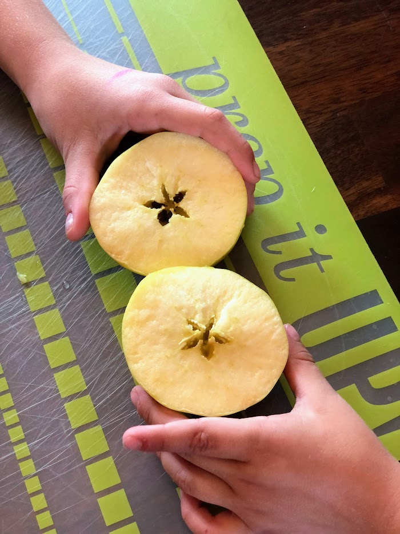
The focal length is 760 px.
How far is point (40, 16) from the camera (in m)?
0.38
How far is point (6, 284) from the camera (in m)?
0.37
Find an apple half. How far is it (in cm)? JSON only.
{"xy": [203, 340], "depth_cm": 32.2}
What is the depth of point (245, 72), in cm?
41.2
